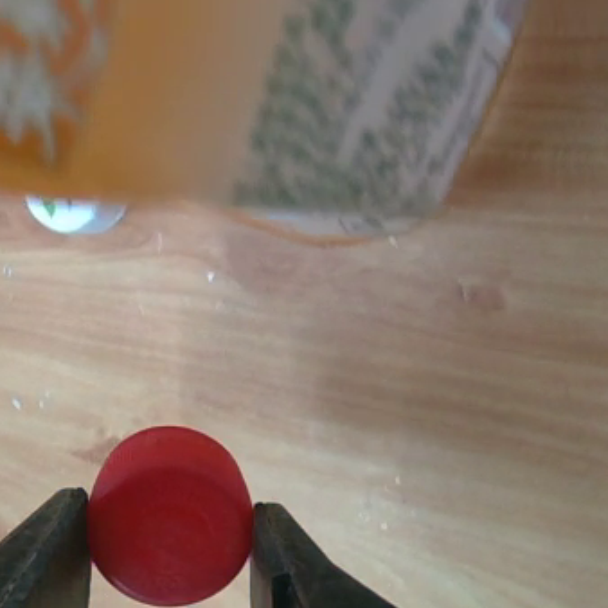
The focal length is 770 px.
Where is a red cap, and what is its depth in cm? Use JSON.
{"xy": [168, 509], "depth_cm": 13.4}
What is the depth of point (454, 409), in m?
0.164
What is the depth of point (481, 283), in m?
0.154
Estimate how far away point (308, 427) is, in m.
0.184
